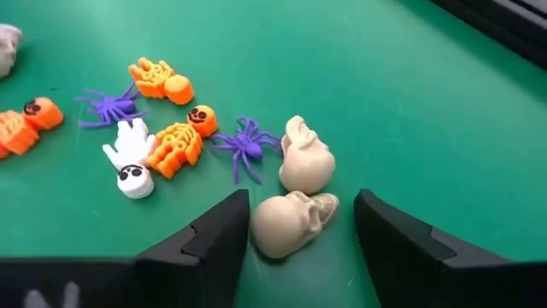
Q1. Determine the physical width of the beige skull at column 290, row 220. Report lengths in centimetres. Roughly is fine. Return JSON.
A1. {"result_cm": 2}

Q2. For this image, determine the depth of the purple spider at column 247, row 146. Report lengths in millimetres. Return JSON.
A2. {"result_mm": 117}

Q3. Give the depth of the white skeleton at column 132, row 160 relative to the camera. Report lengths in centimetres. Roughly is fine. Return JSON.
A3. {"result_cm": 11}

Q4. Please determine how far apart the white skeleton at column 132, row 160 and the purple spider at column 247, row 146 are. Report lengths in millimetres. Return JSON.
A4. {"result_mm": 46}

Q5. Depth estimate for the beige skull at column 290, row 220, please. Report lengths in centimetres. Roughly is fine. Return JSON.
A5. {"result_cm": 9}

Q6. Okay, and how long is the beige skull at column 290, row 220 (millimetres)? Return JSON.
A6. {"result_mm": 33}

